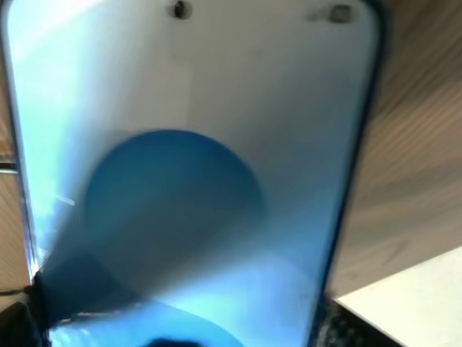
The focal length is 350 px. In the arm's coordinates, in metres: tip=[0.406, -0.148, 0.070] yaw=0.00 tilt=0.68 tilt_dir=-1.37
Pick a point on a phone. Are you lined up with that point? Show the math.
Phone: at (191, 102)
Where the gripper would land, going straight down: (175, 316)
Offset right in the picture ≈ 0.007 m
Offset up in the picture ≈ 0.051 m
Picture right, in the arm's axes = (cos(yaw), sin(yaw)) = (cos(0.00), sin(0.00)) = (1.000, 0.000)
Picture up, in the arm's axes = (-sin(yaw), cos(yaw)) = (0.000, 1.000)
Move = offset right · picture right + offset up · picture up = 0.007 · (1.000, 0.000) + 0.051 · (0.000, 1.000) = (0.007, 0.051) m
Goal = tip + move = (0.406, -0.148) + (0.007, 0.051) = (0.413, -0.097) m
Distance to move = √(0.007² + 0.051²) = 0.051 m
Lined up (within 0.02 m)? 0.051 ≥ 0.02, so no
